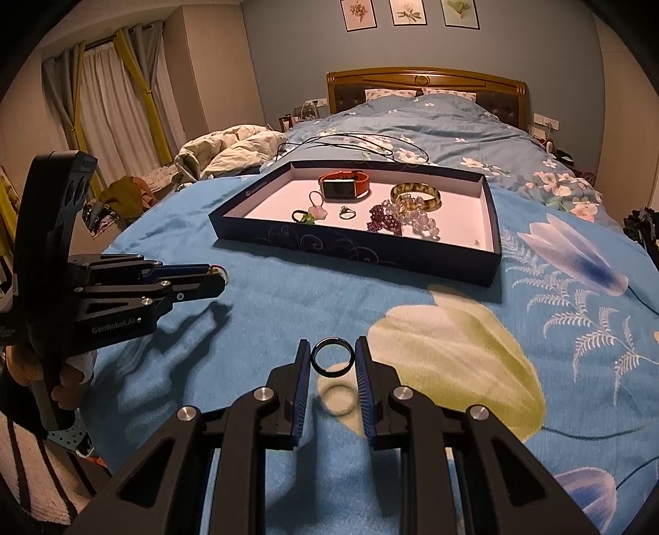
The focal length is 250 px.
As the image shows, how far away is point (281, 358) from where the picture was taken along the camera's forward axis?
15.5 cm

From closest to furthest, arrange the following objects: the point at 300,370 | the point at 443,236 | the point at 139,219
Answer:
the point at 300,370, the point at 443,236, the point at 139,219

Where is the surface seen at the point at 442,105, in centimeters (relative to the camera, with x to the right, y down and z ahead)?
(76.1, -122.4, 127.4)

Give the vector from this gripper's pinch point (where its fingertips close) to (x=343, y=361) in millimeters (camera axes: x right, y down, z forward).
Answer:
(7, 10, 19)

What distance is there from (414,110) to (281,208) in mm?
1487

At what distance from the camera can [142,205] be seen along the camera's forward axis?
1.521 meters

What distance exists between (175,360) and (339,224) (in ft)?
0.664

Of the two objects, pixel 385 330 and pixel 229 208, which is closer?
pixel 385 330

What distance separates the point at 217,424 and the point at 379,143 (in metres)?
0.880

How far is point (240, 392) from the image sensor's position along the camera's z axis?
139 millimetres

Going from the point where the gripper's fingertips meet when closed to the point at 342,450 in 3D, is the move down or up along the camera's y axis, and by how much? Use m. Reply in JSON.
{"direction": "down", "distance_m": 0.047}

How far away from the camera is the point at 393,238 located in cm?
18.2

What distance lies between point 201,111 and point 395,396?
2.744 m

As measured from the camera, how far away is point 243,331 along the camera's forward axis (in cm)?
17.5

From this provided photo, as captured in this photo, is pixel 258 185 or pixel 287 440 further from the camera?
pixel 258 185

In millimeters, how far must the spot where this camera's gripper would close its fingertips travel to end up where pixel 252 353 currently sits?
63

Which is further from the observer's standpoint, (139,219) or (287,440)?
(139,219)

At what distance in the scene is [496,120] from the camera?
125.2 cm

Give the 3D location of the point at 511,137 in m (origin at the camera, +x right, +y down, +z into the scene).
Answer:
(0.902, -0.741, 0.859)

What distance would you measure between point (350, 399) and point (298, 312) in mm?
76

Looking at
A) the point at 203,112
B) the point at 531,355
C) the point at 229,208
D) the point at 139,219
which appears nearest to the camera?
the point at 531,355

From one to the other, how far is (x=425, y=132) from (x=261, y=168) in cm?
72.3

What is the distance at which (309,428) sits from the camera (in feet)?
0.391

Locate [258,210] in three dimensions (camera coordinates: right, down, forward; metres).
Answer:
(-0.097, -0.101, 0.321)

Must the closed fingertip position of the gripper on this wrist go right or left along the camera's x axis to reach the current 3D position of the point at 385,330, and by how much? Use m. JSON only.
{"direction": "right", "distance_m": 0.034}

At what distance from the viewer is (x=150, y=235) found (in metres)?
0.336

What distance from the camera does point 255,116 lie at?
93.28 inches
